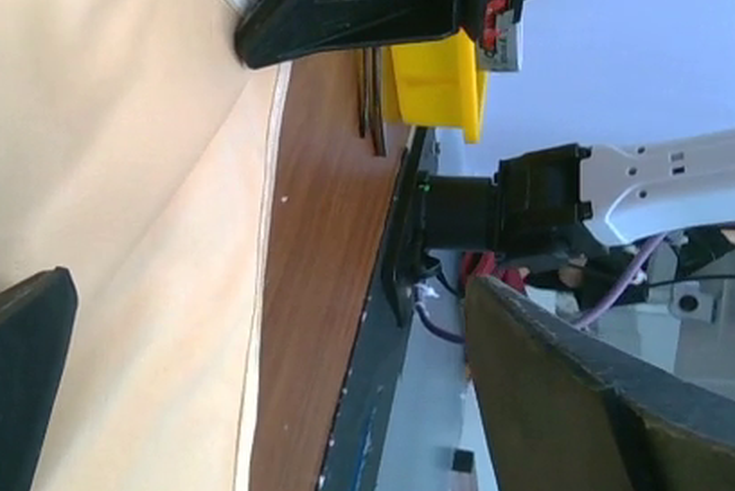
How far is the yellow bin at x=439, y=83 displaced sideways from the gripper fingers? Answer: 11.2 cm to the right
